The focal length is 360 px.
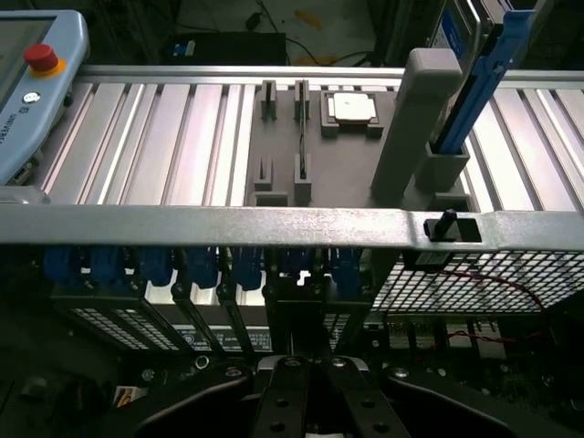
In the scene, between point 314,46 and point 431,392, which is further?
point 314,46

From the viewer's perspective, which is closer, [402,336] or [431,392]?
[431,392]

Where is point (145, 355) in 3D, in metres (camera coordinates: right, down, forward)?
(-0.102, 0.092, 0.250)

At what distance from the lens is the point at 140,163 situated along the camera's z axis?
0.37m

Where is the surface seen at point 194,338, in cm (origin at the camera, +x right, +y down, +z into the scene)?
(-5.9, 7.1, 21.9)

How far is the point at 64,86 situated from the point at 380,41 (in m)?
1.30

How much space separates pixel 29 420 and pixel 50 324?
0.04 meters

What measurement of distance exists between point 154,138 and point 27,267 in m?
0.27

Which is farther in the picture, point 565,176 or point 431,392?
point 565,176

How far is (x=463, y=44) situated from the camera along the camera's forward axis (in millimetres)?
266

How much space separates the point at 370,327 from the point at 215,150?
0.25 metres

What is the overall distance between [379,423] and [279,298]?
84mm

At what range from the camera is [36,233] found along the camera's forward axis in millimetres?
127

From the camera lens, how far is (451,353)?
9.69 inches

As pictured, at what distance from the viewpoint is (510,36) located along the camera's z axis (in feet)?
0.75

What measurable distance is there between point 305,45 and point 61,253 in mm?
1733

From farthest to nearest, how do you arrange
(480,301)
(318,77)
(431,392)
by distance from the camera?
(318,77)
(480,301)
(431,392)

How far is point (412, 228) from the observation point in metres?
0.13

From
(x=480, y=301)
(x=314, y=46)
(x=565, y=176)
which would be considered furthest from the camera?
(x=314, y=46)

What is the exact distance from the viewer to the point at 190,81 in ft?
1.46

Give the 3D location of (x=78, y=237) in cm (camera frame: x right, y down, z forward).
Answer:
(-7.5, 0.5, 12.6)

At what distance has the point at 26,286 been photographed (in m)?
0.15

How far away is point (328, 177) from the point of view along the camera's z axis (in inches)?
14.02
